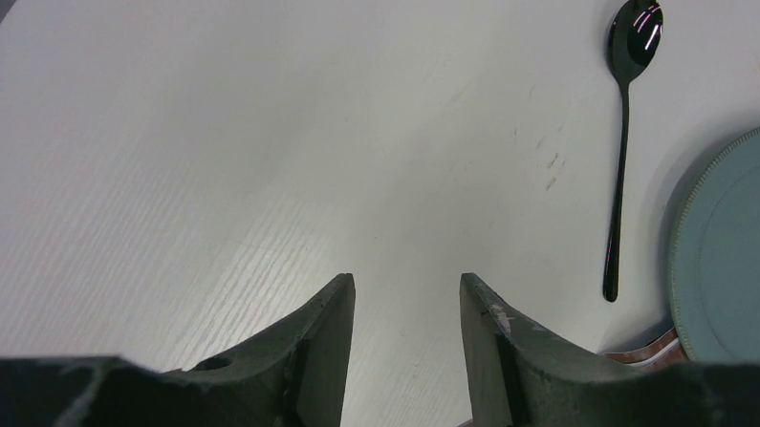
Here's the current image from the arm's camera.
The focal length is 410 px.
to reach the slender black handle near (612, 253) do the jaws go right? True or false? True
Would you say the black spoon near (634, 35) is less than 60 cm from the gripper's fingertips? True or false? True
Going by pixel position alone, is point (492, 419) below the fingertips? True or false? True
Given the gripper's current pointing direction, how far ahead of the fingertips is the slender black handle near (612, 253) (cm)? 9.1 cm
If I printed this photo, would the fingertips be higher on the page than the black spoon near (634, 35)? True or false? False
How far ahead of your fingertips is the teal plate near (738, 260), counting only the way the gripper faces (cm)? 9.2 cm
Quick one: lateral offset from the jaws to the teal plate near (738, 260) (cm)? Right by 24.3 cm
